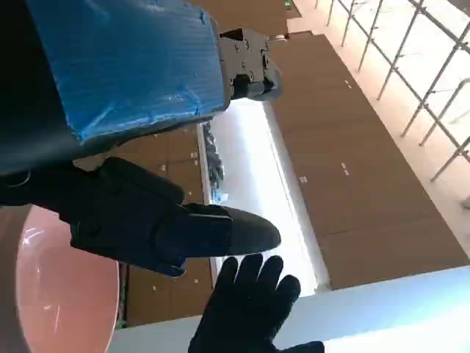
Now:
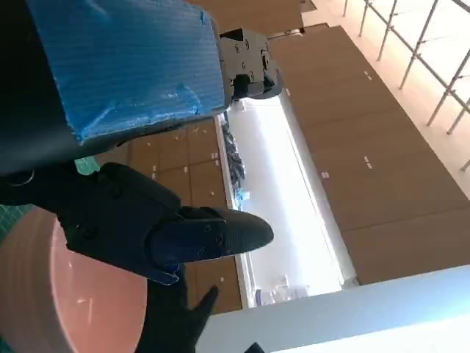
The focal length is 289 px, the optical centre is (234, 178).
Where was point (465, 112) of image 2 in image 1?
[436, 125]
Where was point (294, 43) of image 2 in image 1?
[278, 49]
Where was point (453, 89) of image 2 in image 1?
[426, 103]
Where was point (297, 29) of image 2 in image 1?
[282, 35]
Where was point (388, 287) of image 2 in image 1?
[360, 291]
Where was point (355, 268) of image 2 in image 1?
[329, 273]
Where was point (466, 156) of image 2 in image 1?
[436, 167]
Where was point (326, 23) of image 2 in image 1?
[310, 31]
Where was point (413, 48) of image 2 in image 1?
[392, 61]
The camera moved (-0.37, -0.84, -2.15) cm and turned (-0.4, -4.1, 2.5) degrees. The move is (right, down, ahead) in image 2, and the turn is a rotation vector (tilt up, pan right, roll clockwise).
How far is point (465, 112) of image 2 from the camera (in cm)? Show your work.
In image 1: (436, 125)
Lens distortion: small
With the camera's turn undone = (436, 125) rotated by (0.4, 4.1, -2.5) degrees = (466, 110)
Disparity in y = 110 - 112 = -2 px, too small to triangulate
Depth ~ 259.5 cm
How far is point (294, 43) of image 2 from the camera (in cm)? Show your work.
In image 1: (278, 49)
Lens distortion: small
With the camera's turn undone = (278, 49) rotated by (0.4, 4.1, -2.5) degrees = (294, 43)
Disparity in x = 294 - 294 = 0 px, too small to triangulate
Depth ~ 322.3 cm
